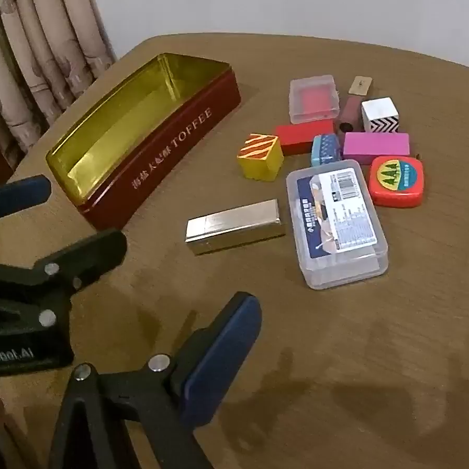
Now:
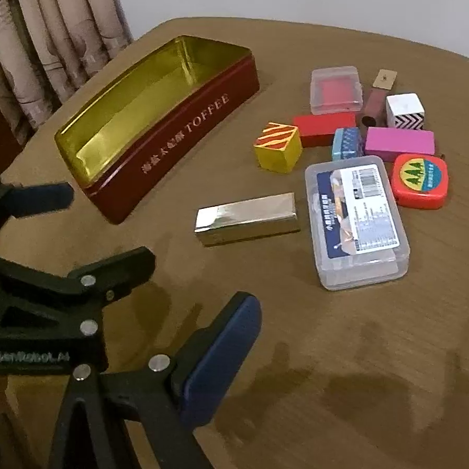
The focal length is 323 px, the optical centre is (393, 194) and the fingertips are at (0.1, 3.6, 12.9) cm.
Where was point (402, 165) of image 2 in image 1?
[378, 167]
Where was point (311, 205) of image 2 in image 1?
[293, 210]
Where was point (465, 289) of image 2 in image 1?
[452, 283]
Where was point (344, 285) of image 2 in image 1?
[329, 284]
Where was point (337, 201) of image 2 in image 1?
[317, 204]
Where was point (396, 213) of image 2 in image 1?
[373, 212]
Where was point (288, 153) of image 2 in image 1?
[270, 162]
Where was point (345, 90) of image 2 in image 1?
[323, 99]
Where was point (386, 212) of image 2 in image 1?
[363, 212]
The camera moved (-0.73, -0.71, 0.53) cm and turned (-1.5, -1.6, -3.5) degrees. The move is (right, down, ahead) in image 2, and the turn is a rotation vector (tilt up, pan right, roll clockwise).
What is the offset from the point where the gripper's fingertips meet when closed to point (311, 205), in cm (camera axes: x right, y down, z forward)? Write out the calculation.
In image 1: (293, 210)
Lens distortion: small
Without the rotation = (293, 210) rotated by (1.5, 1.6, 3.5) degrees = (302, 196)
Parallax in x = 302 − 311 = -9 px, too small to triangulate
Estimated depth ≈ 21.4 cm
Right of the camera = (x − centre x) × depth ÷ focal length = (311 − 393) × 21.4 ÷ 323 = -5.4 cm
Down from the camera = (y − centre y) × depth ÷ focal length = (205 − 194) × 21.4 ÷ 323 = 0.7 cm
From the fingertips = (right, down, depth) − fingertips = (-5.4, 0.7, 21.4) − (0.1, 3.6, 12.9) = (-5.5, -2.9, 8.5) cm
Between the fingers? no
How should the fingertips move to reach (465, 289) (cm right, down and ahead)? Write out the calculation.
In image 1: (452, 283)
Lens distortion: too large to triangulate
Estimated depth ≈ 21.7 cm
Right of the camera ≈ 5.1 cm
Down from the camera ≈ 6.7 cm
From the fingertips = (right, down, depth) − fingertips = (5.1, 6.7, 21.7) − (0.1, 3.6, 12.9) = (5.0, 3.1, 8.8) cm
Between the fingers? no
